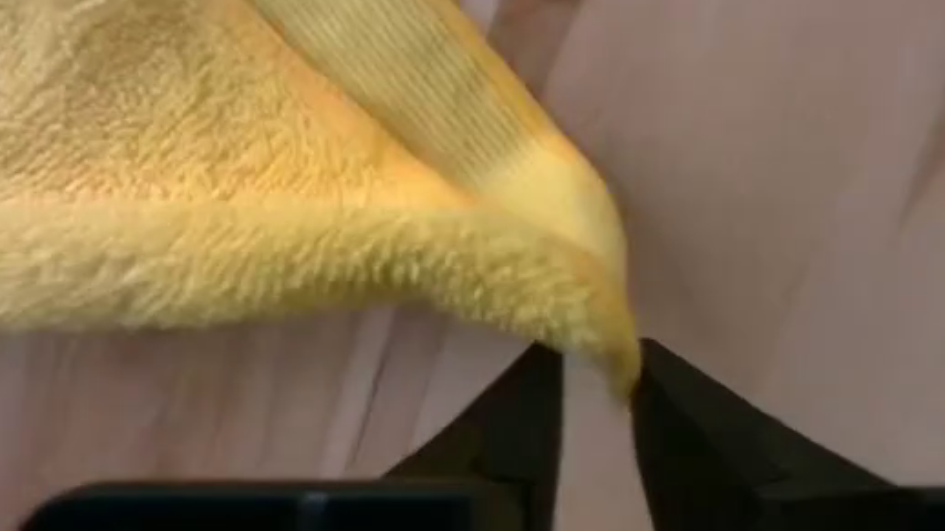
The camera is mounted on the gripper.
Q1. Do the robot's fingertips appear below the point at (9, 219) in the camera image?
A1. Yes.

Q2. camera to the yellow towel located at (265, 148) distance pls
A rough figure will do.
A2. 11 centimeters.

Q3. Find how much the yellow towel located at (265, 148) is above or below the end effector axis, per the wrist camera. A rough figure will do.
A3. Up 4 centimeters.

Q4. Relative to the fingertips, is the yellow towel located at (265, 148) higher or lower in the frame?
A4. Higher.

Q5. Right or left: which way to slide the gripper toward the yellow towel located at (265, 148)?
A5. Left.

